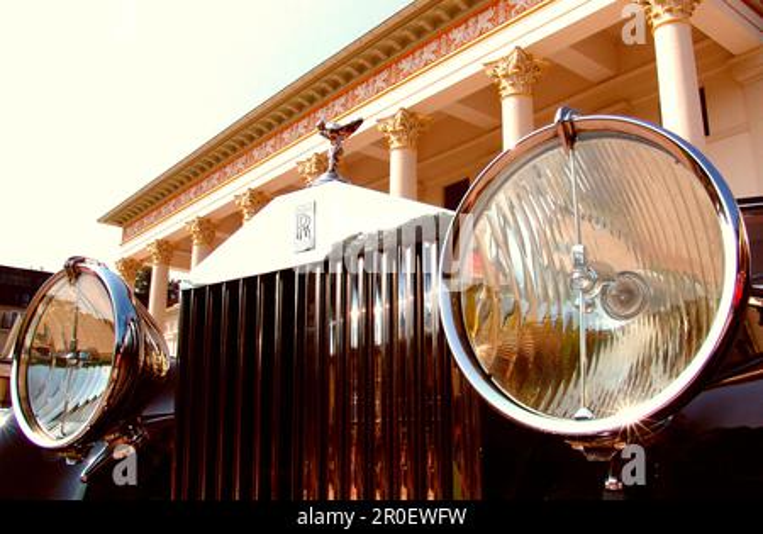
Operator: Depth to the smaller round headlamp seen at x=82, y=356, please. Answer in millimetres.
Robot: 1499 mm
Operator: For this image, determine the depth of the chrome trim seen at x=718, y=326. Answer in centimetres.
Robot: 94.0 cm
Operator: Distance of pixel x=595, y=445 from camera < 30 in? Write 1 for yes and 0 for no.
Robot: 0
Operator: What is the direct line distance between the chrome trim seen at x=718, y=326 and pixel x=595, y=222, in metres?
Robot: 0.212 m
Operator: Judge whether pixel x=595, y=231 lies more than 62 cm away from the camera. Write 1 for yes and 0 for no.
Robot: 1
